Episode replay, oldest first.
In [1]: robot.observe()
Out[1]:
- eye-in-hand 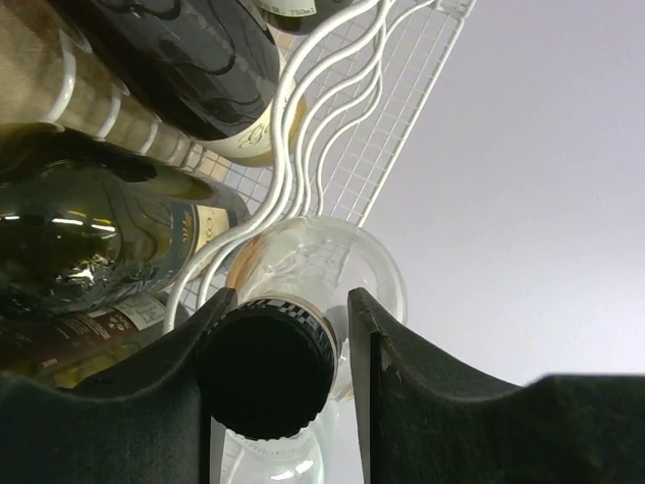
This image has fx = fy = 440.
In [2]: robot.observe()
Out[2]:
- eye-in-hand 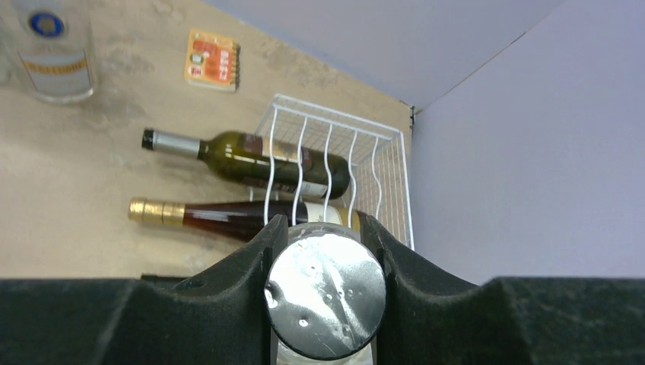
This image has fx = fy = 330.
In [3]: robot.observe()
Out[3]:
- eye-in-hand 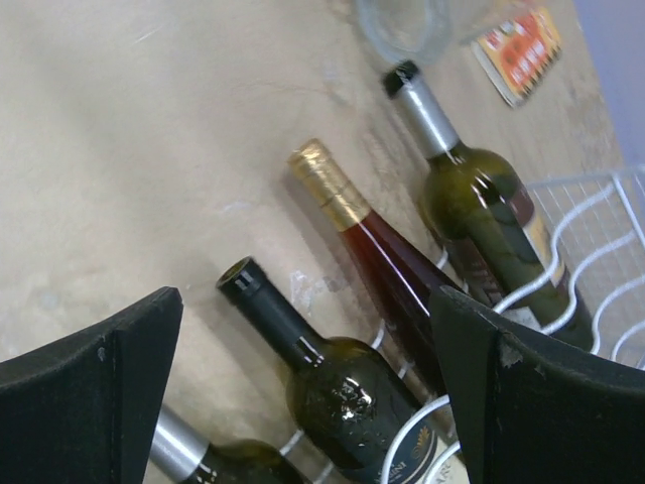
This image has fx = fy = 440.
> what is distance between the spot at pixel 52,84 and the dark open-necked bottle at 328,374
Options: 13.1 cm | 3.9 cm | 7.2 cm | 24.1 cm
24.1 cm
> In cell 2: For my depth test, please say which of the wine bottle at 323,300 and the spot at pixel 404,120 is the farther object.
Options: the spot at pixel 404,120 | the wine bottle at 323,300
the spot at pixel 404,120
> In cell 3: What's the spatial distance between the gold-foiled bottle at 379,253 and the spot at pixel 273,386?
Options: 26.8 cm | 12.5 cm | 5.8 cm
12.5 cm
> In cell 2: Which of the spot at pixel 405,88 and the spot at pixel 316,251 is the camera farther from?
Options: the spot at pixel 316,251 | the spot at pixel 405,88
the spot at pixel 405,88
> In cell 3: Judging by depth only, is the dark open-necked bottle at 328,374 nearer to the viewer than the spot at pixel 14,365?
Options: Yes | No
No
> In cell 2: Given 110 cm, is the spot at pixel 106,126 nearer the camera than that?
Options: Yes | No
Yes
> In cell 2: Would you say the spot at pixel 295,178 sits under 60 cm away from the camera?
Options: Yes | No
Yes
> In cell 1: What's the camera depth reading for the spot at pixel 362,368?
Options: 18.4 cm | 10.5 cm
10.5 cm
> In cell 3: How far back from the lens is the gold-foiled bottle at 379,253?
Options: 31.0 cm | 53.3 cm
31.0 cm
